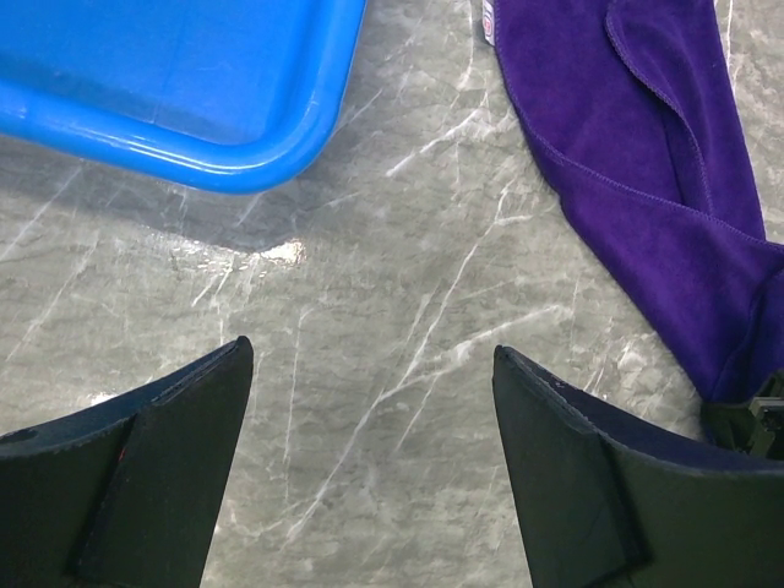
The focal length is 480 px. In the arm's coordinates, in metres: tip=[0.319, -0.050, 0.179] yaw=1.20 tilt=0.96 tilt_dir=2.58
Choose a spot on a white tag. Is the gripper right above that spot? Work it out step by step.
White tag: pixel (488, 21)
Spot straight below the gripper: (317, 336)
Error right in the image ~ 0.114 m
Error up in the image ~ 0.222 m
Image right, in the arm's axes = (cos(yaw), sin(yaw)) = (cos(1.20), sin(1.20)) = (0.362, 0.932)
Image up, in the arm's axes = (-sin(yaw), cos(yaw)) = (-0.932, 0.362)
Move = error right * image right + error up * image up = 0.114 * (0.362, 0.932) + 0.222 * (-0.932, 0.362) = (-0.166, 0.187) m
Target = tip + move = (0.319, -0.050) + (-0.166, 0.187) = (0.153, 0.137) m
Distance to move = sqrt((-0.166)**2 + 0.187**2) = 0.250 m
Lined up (within 0.02 m)? 0.250 >= 0.02, so no
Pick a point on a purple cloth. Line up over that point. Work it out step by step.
Purple cloth: pixel (619, 88)
Spot straight below the gripper: (317, 336)
Error right in the image ~ 0.221 m
Error up in the image ~ 0.188 m
Image right, in the arm's axes = (cos(yaw), sin(yaw)) = (cos(1.20), sin(1.20)) = (0.362, 0.932)
Image up, in the arm's axes = (-sin(yaw), cos(yaw)) = (-0.932, 0.362)
Move = error right * image right + error up * image up = 0.221 * (0.362, 0.932) + 0.188 * (-0.932, 0.362) = (-0.095, 0.274) m
Target = tip + move = (0.319, -0.050) + (-0.095, 0.274) = (0.224, 0.224) m
Distance to move = sqrt((-0.095)**2 + 0.274**2) = 0.290 m
Lined up to begin with (within 0.02 m)? 0.290 >= 0.02, so no
